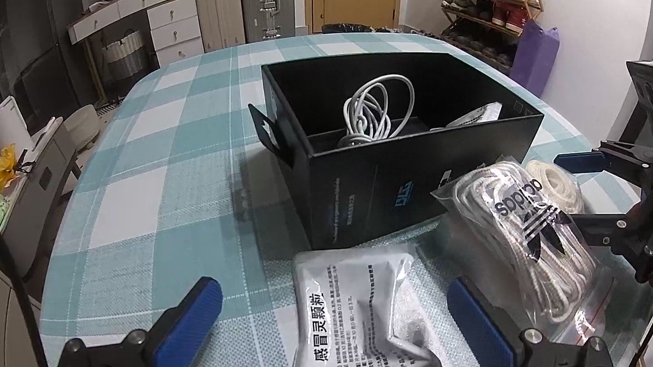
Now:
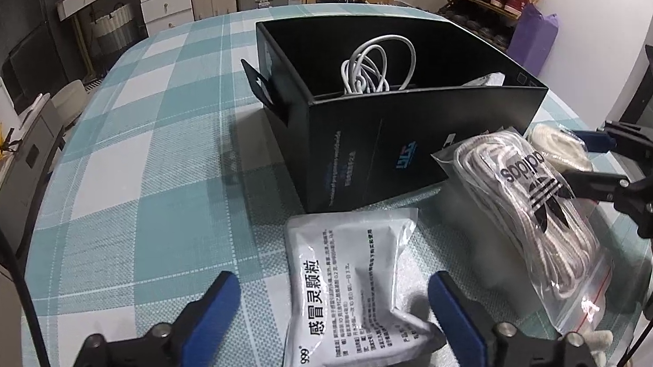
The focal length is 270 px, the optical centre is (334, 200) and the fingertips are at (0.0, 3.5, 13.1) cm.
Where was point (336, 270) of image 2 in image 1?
[339, 302]
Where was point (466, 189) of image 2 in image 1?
[465, 221]
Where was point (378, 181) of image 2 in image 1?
[379, 218]
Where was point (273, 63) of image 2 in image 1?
[278, 108]
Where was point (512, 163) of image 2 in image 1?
[508, 195]
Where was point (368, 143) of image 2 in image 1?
[366, 187]
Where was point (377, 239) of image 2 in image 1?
[377, 273]
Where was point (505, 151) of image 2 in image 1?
[501, 183]
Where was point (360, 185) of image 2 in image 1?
[361, 224]
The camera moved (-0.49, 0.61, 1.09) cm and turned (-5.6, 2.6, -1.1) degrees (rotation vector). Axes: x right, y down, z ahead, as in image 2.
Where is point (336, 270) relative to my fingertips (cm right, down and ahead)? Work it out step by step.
In image 1: (339, 302)
Lens distortion: small
Without the rotation = (339, 302) rotated by (5.6, -2.6, 1.1) degrees = (325, 273)
Parallax in x = 325 - 336 = -11 px
Pixels from centre = 325 - 334 = -9 px
Depth = (focal length * move right - pixels from centre * move ahead) / parallax = (270 * (-0.49) - (-9) * 1.09) / (-11) = (-132.3 - (-9.81)) / (-11) = -122.49 / (-11) = 11.1 cm
Right of the camera = (x - centre x) * depth / focal length = (336 - 334) * 11.1 / 270 = 0.1 cm
Down from the camera = (y - centre y) * depth / focal length = (270 - 200) * 11.1 / 270 = 2.9 cm
From the fingertips = (right, down, depth) - fingertips = (0.1, 2.9, 11.1) - (0.0, 3.5, 13.1) = (0.1, -0.6, -2.0) cm
Between the fingers? maybe
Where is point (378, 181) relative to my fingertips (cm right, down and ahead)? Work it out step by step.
In image 1: (379, 218)
Lens distortion: small
Without the rotation = (379, 218) rotated by (5.6, -2.6, 1.1) degrees = (366, 192)
Parallax in x = 366 - 378 = -12 px
Pixels from centre = 366 - 334 = 32 px
Depth = (focal length * move right - pixels from centre * move ahead) / parallax = (270 * (-0.49) - 32 * 1.09) / (-12) = (-132.3 - 34.88) / (-12) = -167.18 / (-12) = 13.9 cm
Right of the camera = (x - centre x) * depth / focal length = (378 - 334) * 13.9 / 270 = 2.3 cm
Down from the camera = (y - centre y) * depth / focal length = (181 - 200) * 13.9 / 270 = -1.0 cm
From the fingertips = (right, down, depth) - fingertips = (2.3, -1.0, 13.9) - (0.0, 3.5, 13.1) = (2.3, -4.5, 0.8) cm
Between the fingers? no
